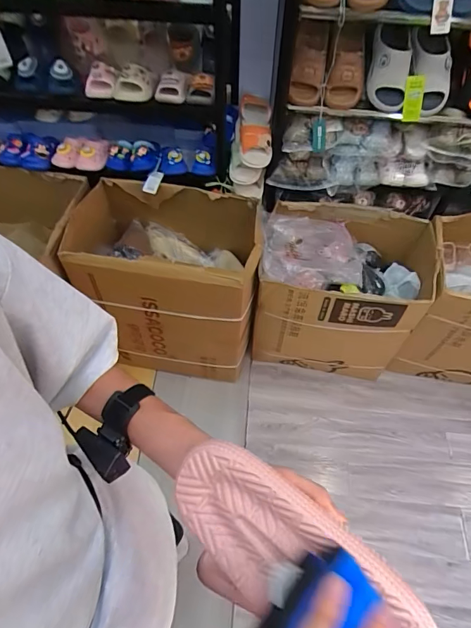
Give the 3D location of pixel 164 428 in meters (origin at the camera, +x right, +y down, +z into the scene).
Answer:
(-0.076, 0.122, 0.428)

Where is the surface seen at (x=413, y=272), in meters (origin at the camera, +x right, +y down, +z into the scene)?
(0.669, -0.156, 1.501)

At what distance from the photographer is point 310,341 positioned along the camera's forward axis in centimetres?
155.5

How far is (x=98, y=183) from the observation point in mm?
1453

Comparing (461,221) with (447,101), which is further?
(461,221)

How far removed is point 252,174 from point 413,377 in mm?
1158

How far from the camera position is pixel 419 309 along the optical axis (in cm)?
131.8

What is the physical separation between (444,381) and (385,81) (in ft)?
4.142

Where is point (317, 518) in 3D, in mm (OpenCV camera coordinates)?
(68, 168, 329)

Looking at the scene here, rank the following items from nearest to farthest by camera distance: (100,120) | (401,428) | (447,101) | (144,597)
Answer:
(144,597) < (447,101) < (100,120) < (401,428)

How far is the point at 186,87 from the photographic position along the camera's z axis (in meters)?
1.254

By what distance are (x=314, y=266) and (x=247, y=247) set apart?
35.7 cm

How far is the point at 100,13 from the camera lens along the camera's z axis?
1120 mm

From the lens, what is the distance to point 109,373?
0.473 m

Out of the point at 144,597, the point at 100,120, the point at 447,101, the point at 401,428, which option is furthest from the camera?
the point at 401,428

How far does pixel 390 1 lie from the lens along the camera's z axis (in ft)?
3.467

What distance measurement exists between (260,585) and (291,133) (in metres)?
1.305

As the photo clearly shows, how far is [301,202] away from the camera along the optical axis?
1.575 metres

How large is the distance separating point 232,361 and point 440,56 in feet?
3.943

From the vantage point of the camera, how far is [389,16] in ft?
3.498

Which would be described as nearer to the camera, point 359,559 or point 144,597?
point 359,559

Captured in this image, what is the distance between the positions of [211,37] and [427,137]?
76.5 centimetres

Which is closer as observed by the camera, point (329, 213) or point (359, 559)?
point (359, 559)
